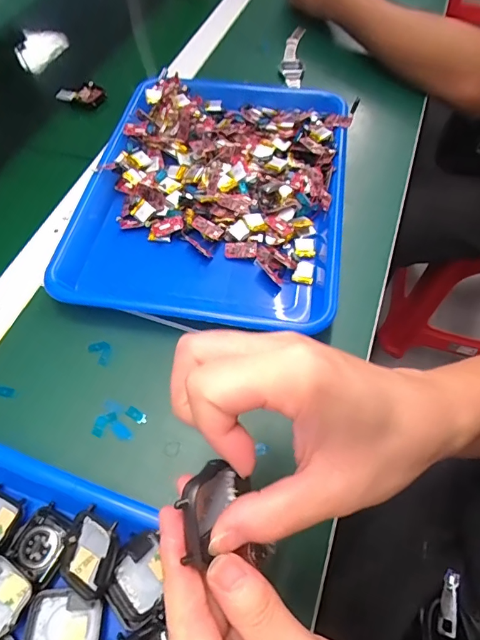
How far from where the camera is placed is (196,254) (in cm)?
40.2

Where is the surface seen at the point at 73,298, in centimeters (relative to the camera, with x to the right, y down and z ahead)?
(-13.9, -1.8, 36.1)

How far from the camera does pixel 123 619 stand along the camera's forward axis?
252mm

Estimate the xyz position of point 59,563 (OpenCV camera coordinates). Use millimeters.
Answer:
(-113, 152, 271)

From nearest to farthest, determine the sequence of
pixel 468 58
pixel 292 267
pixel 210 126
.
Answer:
pixel 292 267, pixel 210 126, pixel 468 58

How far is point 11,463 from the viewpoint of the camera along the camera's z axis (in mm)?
288

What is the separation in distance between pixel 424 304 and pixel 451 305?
0.255 metres

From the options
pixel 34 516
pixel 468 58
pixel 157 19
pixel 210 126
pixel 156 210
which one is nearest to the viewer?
pixel 34 516

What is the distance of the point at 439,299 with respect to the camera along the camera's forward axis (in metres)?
0.933

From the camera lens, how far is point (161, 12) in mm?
1250

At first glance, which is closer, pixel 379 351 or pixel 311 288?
pixel 311 288

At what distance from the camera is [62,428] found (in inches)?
12.93

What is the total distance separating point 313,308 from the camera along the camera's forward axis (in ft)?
1.252

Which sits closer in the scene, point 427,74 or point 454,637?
point 454,637

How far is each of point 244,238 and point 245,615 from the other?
11.87 inches

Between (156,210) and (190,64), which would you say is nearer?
(156,210)

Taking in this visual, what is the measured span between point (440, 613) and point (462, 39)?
0.626 metres

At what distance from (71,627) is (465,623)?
10.65 inches

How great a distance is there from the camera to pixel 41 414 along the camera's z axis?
1.097 ft

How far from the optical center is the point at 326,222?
41.7 centimetres

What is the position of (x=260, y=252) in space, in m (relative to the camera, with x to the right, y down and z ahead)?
(0.020, -0.064, 0.405)

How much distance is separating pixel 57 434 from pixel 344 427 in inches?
9.41

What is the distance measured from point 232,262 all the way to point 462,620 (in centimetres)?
33.1
